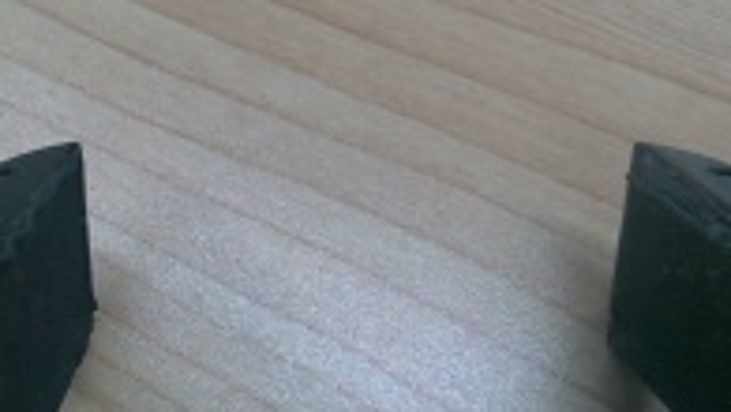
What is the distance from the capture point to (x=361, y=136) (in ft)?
0.393

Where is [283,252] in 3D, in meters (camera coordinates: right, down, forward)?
(-0.011, 0.006, 0.111)

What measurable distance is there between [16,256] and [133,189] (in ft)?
0.147

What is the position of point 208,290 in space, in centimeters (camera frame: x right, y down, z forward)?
(-2.1, 1.1, 10.8)

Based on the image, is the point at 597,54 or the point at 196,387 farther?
the point at 597,54

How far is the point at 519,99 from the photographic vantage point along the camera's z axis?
12.5 centimetres

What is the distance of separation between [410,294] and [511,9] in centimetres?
5.2

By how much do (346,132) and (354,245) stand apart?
0.058 feet

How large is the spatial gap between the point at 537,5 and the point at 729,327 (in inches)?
2.83

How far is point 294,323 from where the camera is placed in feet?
0.351

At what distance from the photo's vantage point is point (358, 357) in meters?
0.106

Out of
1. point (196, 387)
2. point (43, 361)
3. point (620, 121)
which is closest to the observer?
point (43, 361)

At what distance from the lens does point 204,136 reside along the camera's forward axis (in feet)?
0.387

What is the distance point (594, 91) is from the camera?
0.415ft

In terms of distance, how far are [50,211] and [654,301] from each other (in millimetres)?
61

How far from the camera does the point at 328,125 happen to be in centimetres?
12.0

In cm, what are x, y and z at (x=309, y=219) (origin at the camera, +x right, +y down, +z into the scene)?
(-0.8, 0.2, 11.4)

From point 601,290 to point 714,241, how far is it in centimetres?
3.7

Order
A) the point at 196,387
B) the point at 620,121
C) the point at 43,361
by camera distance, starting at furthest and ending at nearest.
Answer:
the point at 620,121, the point at 196,387, the point at 43,361

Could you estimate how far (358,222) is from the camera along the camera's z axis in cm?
11.4

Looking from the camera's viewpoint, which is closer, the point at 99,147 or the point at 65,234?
the point at 65,234

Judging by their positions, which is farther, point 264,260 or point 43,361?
point 264,260

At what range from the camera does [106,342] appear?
0.104m
